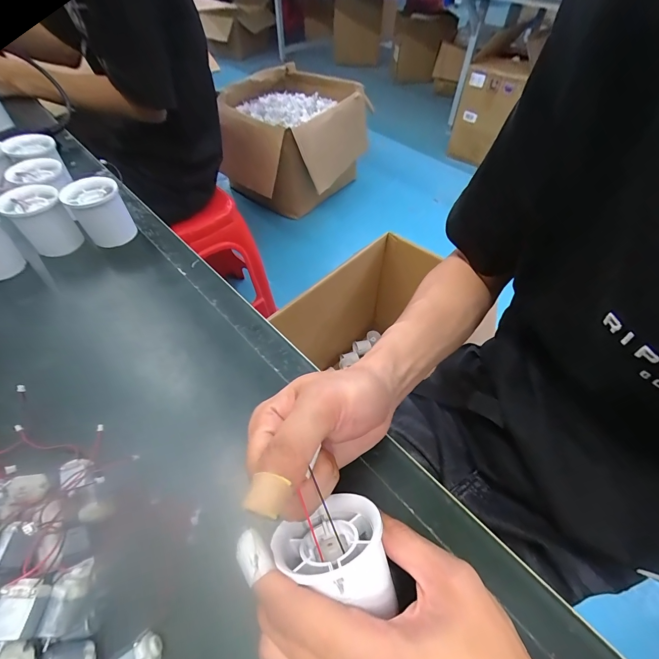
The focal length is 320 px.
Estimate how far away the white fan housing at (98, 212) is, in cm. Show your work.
Edge pixels: (83, 178), (114, 248)
Real size: about 8.6 cm
Size in the image = sqrt((114 - 83)^2 + (248 - 178)^2) = 77 px
Depth = focal length * real size / size in the image = 320 * 8.6 / 77 = 35.7 cm
